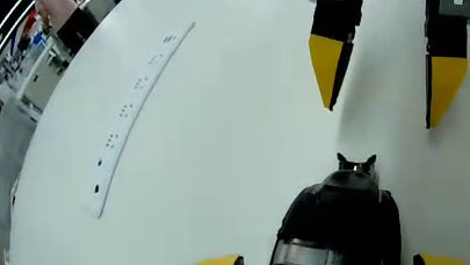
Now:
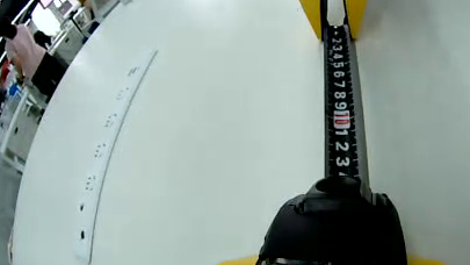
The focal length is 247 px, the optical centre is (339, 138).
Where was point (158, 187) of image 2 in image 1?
[182, 154]
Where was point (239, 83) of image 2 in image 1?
[273, 68]
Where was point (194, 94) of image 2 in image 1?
[228, 72]
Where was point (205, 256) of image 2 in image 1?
[219, 224]
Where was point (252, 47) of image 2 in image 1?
[289, 35]
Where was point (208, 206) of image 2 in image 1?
[229, 178]
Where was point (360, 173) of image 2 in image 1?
[374, 171]
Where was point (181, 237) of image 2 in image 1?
[198, 204]
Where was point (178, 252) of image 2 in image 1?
[192, 217]
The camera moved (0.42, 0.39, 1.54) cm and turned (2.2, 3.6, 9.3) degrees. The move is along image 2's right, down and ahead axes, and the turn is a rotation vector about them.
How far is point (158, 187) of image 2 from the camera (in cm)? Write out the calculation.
Same point in image 1: (182, 154)
Lens distortion: too large to triangulate
Estimated depth ≈ 16.6 cm
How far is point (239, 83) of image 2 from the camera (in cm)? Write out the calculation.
Same point in image 1: (273, 68)
Lens distortion: too large to triangulate
Estimated depth ≈ 20.9 cm
